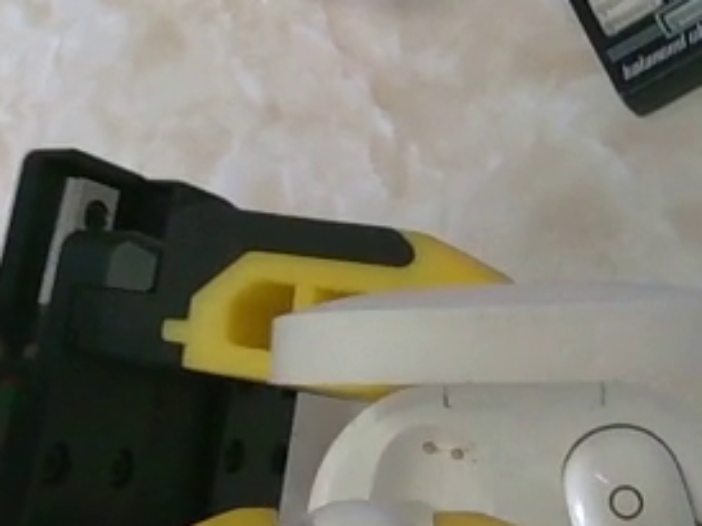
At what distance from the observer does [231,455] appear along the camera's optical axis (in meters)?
0.195

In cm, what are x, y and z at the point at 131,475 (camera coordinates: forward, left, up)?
(17.6, 3.8, -3.6)

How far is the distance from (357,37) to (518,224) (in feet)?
0.361

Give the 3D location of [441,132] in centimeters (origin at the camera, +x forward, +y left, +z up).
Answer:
(36.7, -3.3, 4.8)

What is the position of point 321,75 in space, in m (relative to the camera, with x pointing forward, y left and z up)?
(0.403, 0.012, 0.076)

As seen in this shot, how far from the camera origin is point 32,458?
0.522ft

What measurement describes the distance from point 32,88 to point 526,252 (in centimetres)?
28.1

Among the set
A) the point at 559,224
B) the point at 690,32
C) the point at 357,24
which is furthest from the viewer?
the point at 357,24

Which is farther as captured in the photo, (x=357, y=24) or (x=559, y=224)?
(x=357, y=24)

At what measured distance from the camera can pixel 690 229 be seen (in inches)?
12.26

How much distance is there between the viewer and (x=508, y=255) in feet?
1.119

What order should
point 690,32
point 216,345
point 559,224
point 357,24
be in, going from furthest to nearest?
point 357,24
point 559,224
point 690,32
point 216,345

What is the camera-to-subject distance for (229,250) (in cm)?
15.8

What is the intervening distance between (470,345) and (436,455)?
0.089 ft

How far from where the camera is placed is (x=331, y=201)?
384mm

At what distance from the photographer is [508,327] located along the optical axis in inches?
4.54

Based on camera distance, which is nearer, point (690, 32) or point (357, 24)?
point (690, 32)

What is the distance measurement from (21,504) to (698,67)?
0.792 ft

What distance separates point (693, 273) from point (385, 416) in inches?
7.67

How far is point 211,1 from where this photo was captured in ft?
1.465

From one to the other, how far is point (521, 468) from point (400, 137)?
0.825 feet

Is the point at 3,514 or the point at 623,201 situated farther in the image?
the point at 623,201

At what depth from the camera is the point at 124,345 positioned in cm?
16.2
